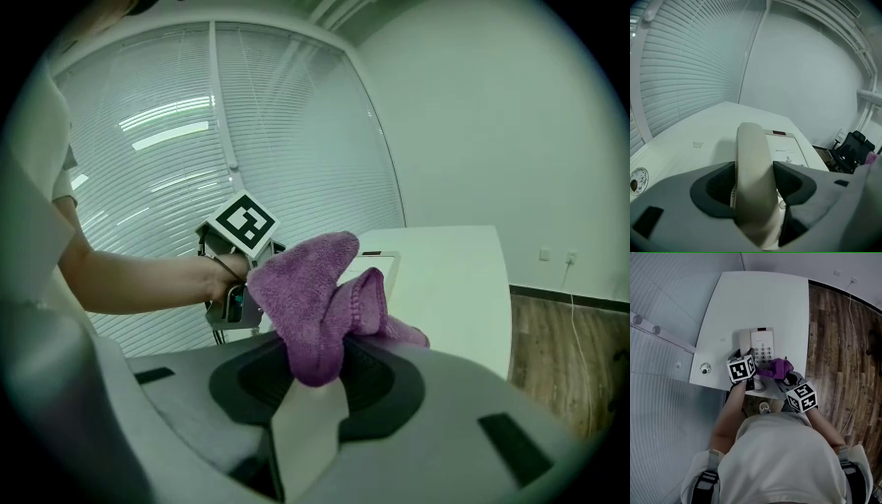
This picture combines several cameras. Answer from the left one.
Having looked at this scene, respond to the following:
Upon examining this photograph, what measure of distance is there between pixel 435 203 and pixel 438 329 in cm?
108.7

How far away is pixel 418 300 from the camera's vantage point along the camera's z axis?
0.737 ft

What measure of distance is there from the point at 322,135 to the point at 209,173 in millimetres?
587

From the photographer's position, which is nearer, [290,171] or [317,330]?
[317,330]

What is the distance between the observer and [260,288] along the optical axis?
0.081 metres

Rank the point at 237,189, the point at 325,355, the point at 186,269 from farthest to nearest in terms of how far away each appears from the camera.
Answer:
1. the point at 237,189
2. the point at 186,269
3. the point at 325,355

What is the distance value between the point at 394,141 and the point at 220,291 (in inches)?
53.75

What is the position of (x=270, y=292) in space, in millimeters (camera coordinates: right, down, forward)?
(-26, 22, 80)

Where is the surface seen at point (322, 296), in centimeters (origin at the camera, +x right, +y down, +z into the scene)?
(0.3, 2.5, 8.4)

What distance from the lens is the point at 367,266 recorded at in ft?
0.833

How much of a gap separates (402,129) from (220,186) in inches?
48.47

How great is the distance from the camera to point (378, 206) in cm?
93.3

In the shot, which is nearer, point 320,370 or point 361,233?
point 320,370

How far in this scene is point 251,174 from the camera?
502 mm

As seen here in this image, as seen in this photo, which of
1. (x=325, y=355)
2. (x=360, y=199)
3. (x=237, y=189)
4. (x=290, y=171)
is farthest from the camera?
(x=360, y=199)

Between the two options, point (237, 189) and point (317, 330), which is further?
point (237, 189)

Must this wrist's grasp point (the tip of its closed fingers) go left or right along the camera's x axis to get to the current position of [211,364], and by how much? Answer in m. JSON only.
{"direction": "left", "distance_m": 0.037}

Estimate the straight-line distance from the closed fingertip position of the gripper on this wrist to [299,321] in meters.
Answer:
0.032

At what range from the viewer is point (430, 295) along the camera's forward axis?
22.3 centimetres

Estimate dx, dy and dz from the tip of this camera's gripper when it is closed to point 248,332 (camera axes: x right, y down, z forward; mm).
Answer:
(-134, 112, 166)

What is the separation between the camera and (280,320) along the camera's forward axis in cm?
7.9

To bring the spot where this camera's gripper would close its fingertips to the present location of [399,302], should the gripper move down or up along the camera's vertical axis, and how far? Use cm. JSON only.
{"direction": "down", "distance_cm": 3.6}

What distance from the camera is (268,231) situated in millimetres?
173

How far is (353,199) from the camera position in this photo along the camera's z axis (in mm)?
798

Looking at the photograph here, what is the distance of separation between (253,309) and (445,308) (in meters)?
0.279

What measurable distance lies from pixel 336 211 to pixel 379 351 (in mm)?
719

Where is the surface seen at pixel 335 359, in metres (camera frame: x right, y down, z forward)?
(0.011, 0.063, 0.077)
